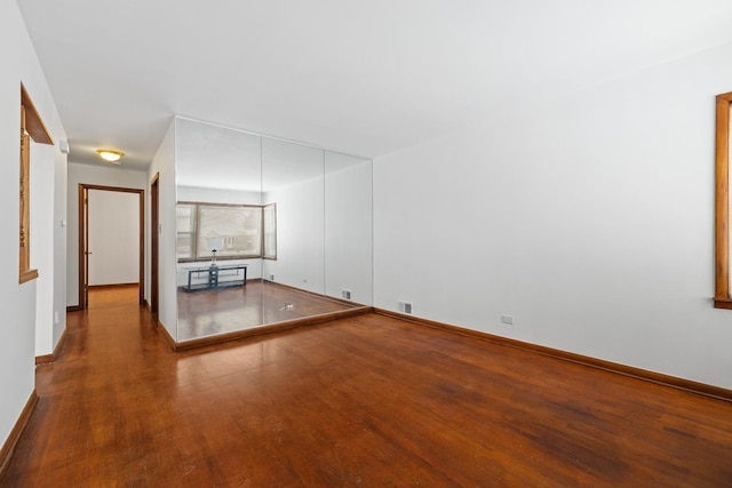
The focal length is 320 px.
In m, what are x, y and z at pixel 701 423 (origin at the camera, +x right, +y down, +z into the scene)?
(2.21, 1.18, 2.09)

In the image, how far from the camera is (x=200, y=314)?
3.71 m

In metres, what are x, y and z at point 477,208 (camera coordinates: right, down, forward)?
(1.39, -0.44, 3.95)

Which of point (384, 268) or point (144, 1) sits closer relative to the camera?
point (144, 1)

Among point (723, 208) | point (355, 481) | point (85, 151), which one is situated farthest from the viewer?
point (85, 151)

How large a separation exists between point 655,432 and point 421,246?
3041mm

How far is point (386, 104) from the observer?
10.9ft

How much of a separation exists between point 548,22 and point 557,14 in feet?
0.24

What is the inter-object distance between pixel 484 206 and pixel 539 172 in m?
0.70

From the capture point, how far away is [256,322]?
13.5ft

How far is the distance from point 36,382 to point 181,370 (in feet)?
3.69

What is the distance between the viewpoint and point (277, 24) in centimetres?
209

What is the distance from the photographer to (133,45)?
2271 millimetres

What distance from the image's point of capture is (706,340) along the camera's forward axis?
246cm

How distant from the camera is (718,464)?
1.72 metres

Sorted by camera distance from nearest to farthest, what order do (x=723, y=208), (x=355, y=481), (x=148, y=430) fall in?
(x=355, y=481), (x=148, y=430), (x=723, y=208)

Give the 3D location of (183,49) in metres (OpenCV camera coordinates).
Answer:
(-1.34, -1.42, 2.33)

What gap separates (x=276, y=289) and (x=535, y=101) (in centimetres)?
381

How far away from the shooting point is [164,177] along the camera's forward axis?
4.14 metres

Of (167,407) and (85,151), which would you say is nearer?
(167,407)

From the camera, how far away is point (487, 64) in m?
2.58

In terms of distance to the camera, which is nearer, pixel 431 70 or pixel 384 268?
pixel 431 70

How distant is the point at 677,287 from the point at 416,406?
233 centimetres
